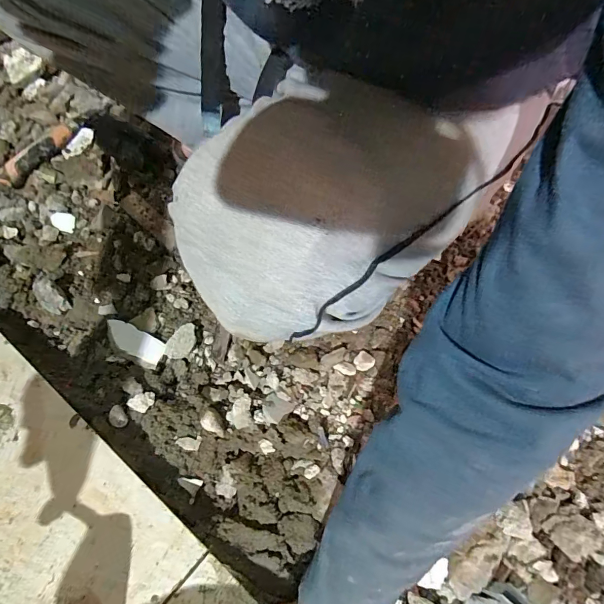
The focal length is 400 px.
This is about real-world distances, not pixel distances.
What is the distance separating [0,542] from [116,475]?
4.89 inches

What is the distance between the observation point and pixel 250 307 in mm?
208

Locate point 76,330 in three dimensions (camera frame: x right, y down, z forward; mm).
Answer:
(-305, 40, 509)

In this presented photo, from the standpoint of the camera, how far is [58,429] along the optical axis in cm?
39.4

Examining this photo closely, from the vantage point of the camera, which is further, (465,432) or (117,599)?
(117,599)

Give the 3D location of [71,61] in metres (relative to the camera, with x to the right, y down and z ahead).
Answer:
(-0.281, -0.285, 0.501)

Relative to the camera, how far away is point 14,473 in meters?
0.368

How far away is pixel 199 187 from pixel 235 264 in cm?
3.9

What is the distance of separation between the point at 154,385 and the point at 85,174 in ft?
1.290

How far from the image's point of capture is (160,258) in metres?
0.574

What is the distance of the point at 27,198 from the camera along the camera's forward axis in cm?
64.5

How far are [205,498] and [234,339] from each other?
199 mm

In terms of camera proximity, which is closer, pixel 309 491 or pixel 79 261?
pixel 309 491

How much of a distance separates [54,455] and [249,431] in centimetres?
21.0

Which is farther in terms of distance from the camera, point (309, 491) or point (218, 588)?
point (309, 491)

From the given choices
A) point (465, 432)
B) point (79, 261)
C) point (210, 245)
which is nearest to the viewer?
point (210, 245)

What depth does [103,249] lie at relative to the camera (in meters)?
0.585

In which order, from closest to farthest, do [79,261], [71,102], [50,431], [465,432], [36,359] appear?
[465,432]
[50,431]
[36,359]
[79,261]
[71,102]

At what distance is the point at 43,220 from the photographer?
623 mm

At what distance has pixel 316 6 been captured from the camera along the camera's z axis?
0.264m

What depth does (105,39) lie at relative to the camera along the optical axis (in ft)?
1.465

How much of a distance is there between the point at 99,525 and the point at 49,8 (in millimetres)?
510

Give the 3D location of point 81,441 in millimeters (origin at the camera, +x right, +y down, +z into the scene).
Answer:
(-238, 150, 391)
